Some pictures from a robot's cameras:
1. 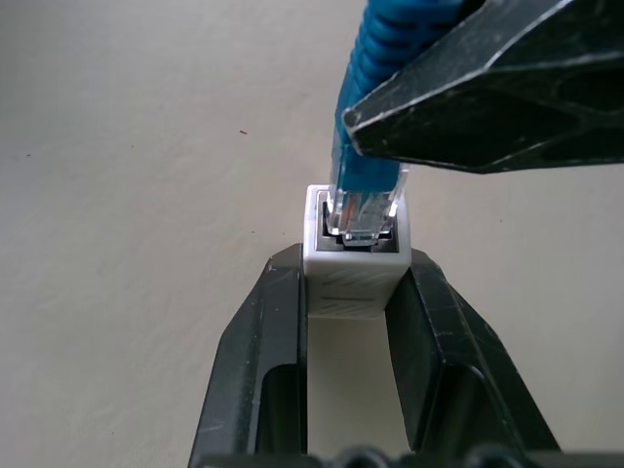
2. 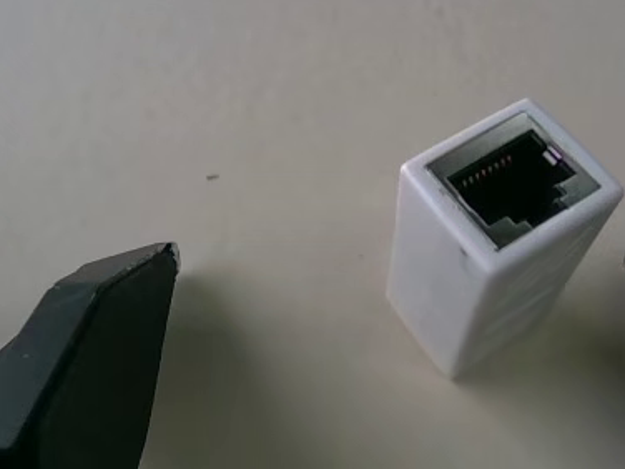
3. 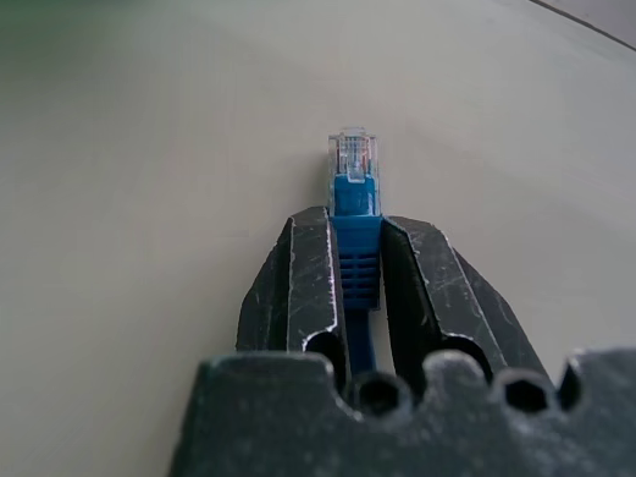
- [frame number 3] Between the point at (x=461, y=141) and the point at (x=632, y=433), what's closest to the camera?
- The point at (x=632, y=433)
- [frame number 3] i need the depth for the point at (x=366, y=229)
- 4.1 inches
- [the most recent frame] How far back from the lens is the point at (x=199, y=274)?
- 3.8 inches
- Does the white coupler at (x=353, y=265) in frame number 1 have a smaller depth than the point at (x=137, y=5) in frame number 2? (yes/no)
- Yes
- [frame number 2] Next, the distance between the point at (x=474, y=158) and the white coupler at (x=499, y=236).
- 0.4 inches
